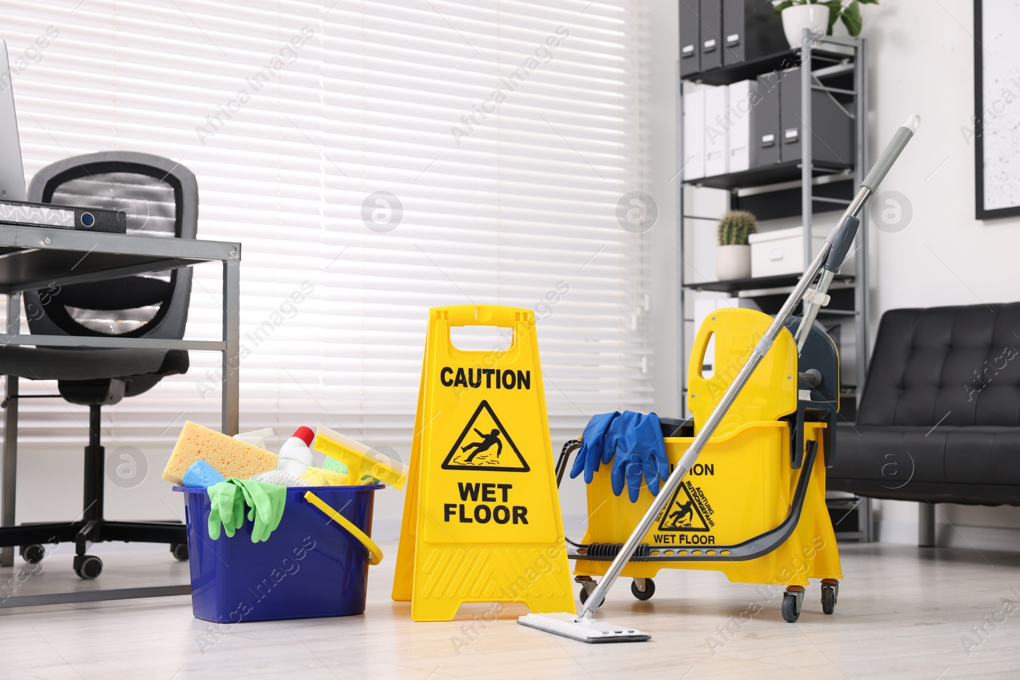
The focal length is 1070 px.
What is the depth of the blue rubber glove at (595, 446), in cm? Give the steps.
Opposite edges: (615, 410), (587, 483)
True size: about 15.7 cm
Apparent size = sqrt((615 - 587)^2 + (483 - 410)^2) = 78 px
Distance from the camera = focal length * true size / apparent size = 1070 * 15.7 / 78 = 215.4 cm
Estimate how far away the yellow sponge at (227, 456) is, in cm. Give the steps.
Opposite edges: (181, 430), (276, 467)
True size: about 19.5 cm
Apparent size = sqrt((276 - 181)^2 + (467 - 430)^2) = 102 px
Distance from the camera = focal length * true size / apparent size = 1070 * 19.5 / 102 = 204.6 cm
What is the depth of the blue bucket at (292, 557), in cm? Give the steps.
Opposite edges: (173, 488), (379, 487)
True size: about 37.7 cm
Apparent size = sqrt((379 - 173)^2 + (488 - 487)^2) = 206 px
Distance from the camera = focal length * true size / apparent size = 1070 * 37.7 / 206 = 195.8 cm
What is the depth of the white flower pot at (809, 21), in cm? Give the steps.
Opposite edges: (782, 20), (829, 20)
True size: about 15.7 cm
Apparent size = 829 - 782 = 47 px
Distance from the camera = focal length * true size / apparent size = 1070 * 15.7 / 47 = 357.4 cm
